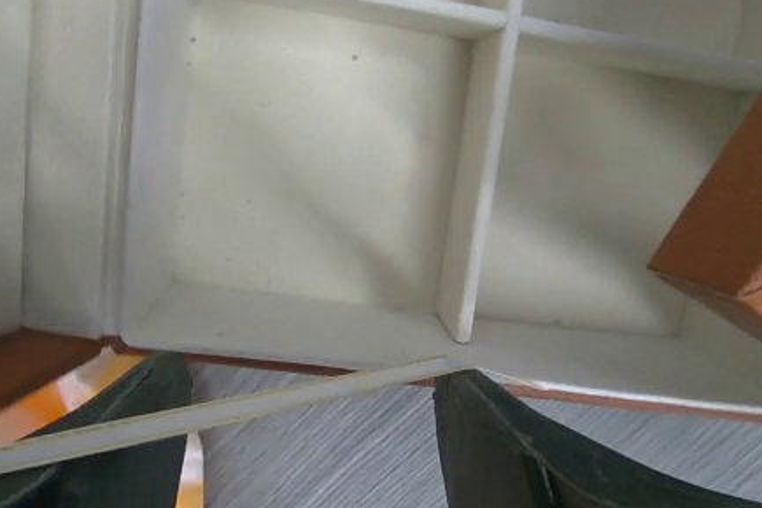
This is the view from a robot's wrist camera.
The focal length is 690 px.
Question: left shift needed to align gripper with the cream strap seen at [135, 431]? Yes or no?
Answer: yes

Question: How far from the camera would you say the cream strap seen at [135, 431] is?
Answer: about 10.5 centimetres

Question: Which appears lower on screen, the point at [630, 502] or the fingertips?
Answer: the point at [630, 502]

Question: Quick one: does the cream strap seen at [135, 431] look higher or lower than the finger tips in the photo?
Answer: lower

